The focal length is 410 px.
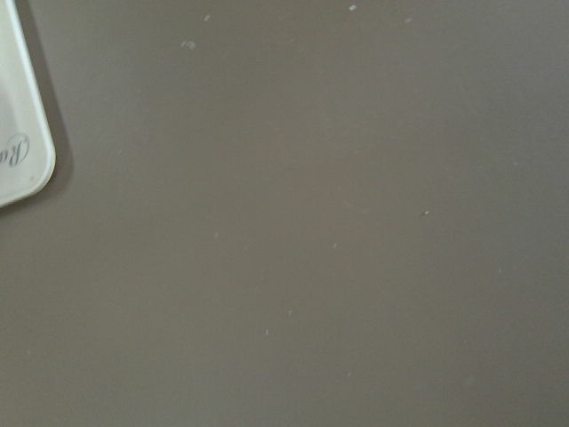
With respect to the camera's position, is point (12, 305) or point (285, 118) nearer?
point (285, 118)

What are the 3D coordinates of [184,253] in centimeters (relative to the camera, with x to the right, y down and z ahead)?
(-8.2, 3.0, 33.9)

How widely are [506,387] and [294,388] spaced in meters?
0.151

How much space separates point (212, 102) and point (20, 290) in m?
0.240

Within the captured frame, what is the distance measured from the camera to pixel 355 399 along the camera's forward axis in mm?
310

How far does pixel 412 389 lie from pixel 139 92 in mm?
320

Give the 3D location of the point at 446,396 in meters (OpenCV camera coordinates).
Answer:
(0.116, 0.130, 0.297)

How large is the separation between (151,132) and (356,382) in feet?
0.849

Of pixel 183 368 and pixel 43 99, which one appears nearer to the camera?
pixel 183 368

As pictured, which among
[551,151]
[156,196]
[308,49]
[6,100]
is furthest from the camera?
[6,100]

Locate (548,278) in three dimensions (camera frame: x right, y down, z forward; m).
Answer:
(0.182, 0.044, 0.286)

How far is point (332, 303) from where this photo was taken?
31.4cm

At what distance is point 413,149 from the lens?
12.00 inches

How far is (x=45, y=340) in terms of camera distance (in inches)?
14.28

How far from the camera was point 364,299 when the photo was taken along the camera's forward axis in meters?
0.310

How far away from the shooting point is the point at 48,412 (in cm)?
36.0

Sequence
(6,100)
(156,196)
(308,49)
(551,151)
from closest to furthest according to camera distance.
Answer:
(551,151)
(308,49)
(156,196)
(6,100)

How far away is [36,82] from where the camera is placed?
14.44 inches

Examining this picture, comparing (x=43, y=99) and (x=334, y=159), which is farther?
(x=43, y=99)

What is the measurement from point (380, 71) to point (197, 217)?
7.15 inches

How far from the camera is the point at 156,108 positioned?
0.346 meters

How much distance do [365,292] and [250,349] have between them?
0.101 m

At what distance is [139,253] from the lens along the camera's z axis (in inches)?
13.66
